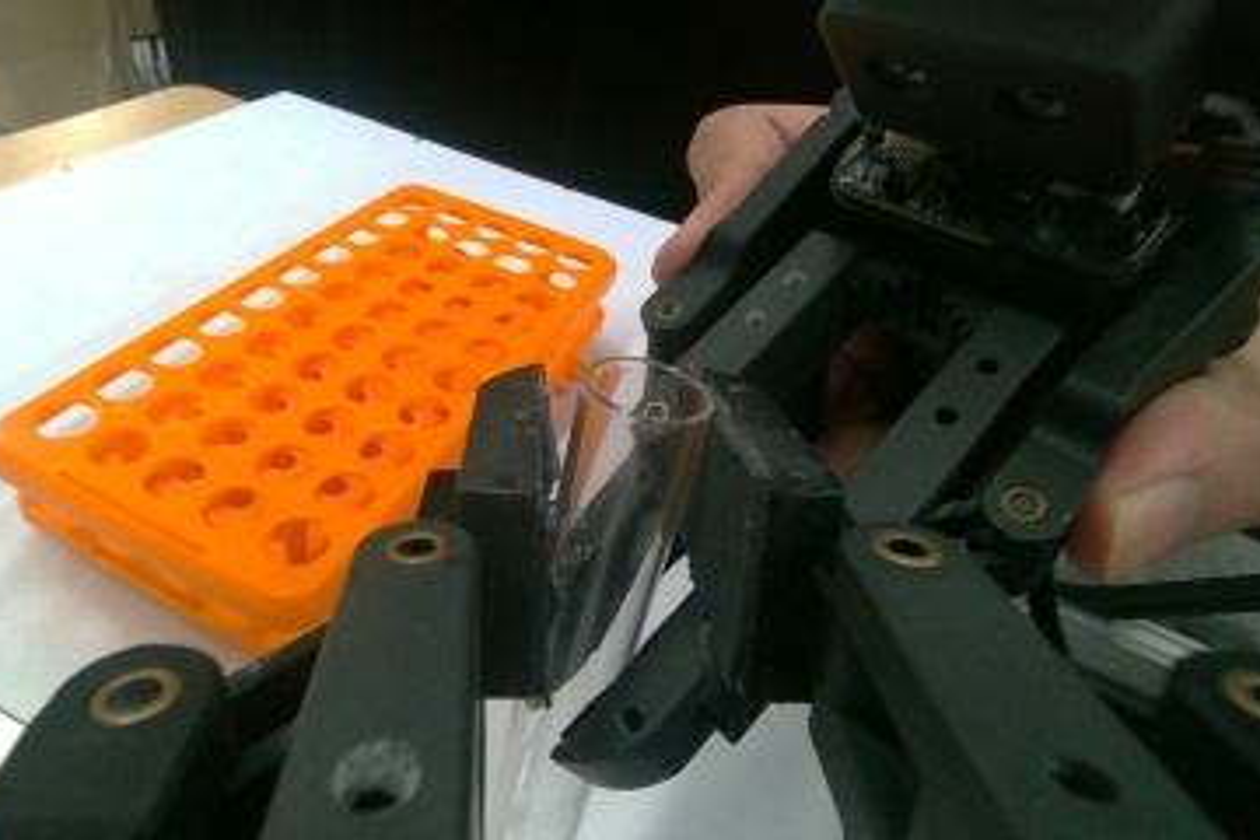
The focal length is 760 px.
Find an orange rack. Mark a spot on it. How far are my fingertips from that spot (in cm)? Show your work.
Where the fingertips would meet: at (602, 433), depth: about 11.2 cm
Orange rack: at (243, 442), depth: about 24.6 cm
Forward = object depth - fingertip depth = 24.6 - 11.2 = 13.4 cm
Right of the fingertips: about -10.5 cm
Down from the fingertips: about 0.5 cm
Straight-line distance = sqrt(forward^2 + right^2 + down^2) = sqrt(13.4^2 + (-10.5)^2 + 0.5^2) = 17.0 cm
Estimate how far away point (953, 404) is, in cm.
10.3
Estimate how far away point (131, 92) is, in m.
1.628
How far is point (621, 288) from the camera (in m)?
0.434
